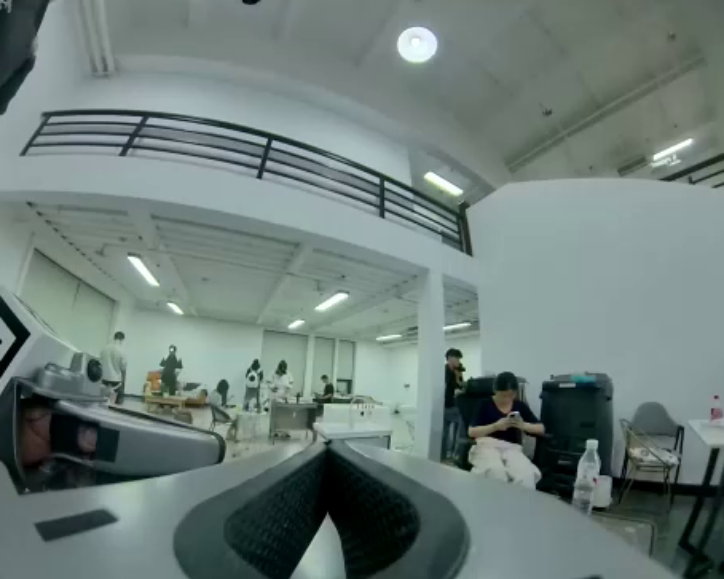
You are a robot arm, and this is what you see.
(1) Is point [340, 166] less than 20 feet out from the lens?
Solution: yes
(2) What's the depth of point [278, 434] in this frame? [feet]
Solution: 12.0
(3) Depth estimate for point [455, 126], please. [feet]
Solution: 15.1
